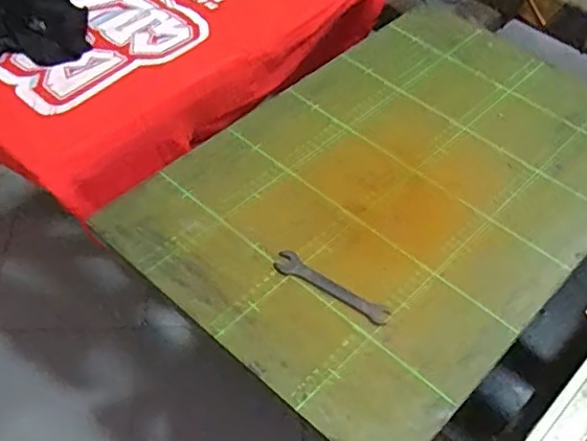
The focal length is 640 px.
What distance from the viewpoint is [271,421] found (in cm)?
164.4

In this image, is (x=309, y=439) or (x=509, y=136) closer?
(x=509, y=136)

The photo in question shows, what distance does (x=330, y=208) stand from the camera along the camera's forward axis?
0.683 m

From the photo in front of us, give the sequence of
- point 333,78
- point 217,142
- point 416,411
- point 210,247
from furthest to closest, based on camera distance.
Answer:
1. point 333,78
2. point 217,142
3. point 210,247
4. point 416,411

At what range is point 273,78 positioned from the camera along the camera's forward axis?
2.947ft

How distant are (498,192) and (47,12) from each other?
0.610 meters

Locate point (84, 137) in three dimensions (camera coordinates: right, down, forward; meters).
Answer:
(-0.245, -0.096, 0.761)

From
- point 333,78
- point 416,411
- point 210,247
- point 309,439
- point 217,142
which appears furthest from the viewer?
point 309,439

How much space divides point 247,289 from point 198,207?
108 mm

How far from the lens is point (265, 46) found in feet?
2.835

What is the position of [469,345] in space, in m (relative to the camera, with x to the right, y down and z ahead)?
(0.163, 0.116, 0.579)

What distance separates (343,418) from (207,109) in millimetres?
459

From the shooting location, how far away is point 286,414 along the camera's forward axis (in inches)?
64.95

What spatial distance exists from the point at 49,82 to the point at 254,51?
258 mm

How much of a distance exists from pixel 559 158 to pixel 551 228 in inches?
4.25

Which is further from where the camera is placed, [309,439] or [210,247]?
[309,439]

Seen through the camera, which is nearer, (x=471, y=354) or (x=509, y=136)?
(x=471, y=354)

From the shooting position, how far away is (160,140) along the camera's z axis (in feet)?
2.660

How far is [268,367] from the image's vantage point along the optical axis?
1.873ft

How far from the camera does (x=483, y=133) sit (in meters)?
0.767

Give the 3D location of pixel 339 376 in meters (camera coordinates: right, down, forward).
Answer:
(0.041, 0.139, 0.555)

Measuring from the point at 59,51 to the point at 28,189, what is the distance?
3.900 ft

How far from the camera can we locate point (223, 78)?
825 mm
